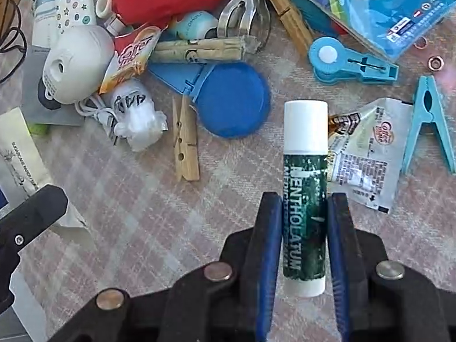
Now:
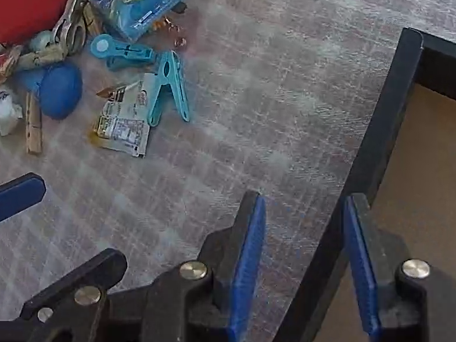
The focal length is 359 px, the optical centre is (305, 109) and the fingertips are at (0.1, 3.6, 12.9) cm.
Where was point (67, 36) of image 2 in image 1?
[249, 29]
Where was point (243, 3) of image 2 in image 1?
out of view
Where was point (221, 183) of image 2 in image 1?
out of view
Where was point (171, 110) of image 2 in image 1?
[426, 153]
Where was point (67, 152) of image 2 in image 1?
[248, 187]
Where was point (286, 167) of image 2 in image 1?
out of view
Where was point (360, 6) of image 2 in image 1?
out of view
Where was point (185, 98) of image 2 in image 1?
[451, 142]
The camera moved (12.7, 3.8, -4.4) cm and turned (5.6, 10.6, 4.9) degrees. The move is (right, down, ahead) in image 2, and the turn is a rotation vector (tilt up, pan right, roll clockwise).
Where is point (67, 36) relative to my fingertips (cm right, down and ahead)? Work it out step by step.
Same point in image 1: (249, 29)
Lens distortion: too large to triangulate
Depth by eye ≈ 25.3 cm
Right of the camera ≈ -20.3 cm
Down from the camera ≈ -6.2 cm
Offset = (right, down, depth) - fingertips = (-20.3, -6.2, 25.3) - (0.1, 3.6, 12.9) = (-20.4, -9.8, 12.4) cm
Would closing now pinch that exact spot? no
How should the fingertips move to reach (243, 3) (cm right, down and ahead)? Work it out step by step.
Same point in image 1: out of view, so can't triangulate
Depth by eye ≈ 25.4 cm
Right of the camera ≈ -4.5 cm
Down from the camera ≈ -7.8 cm
Offset = (right, down, depth) - fingertips = (-4.5, -7.8, 25.4) - (0.1, 3.6, 12.9) = (-4.6, -11.4, 12.5) cm
Would closing now pinch that exact spot? no
